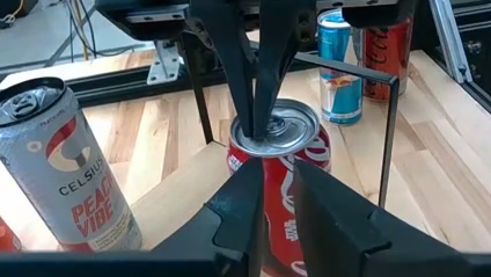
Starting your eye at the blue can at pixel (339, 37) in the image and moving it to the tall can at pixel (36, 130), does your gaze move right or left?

left

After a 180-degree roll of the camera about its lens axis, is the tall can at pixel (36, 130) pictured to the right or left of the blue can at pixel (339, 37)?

right

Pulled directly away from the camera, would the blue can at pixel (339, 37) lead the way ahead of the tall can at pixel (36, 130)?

yes

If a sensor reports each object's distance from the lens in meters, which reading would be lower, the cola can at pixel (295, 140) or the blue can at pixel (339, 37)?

the cola can

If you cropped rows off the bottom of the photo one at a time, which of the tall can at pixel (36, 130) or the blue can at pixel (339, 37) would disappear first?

the tall can

